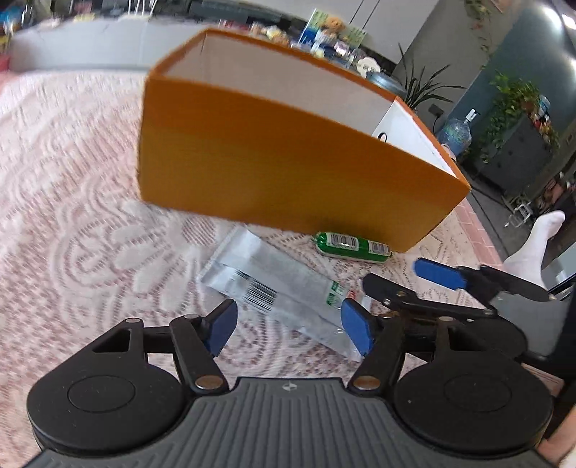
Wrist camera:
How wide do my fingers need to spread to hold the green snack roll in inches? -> About 0.8 in, judging by the image.
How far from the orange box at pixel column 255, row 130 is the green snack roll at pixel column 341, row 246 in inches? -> I'd say 4.9 in.
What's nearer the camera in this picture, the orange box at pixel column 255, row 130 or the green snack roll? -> It looks like the orange box is nearer.
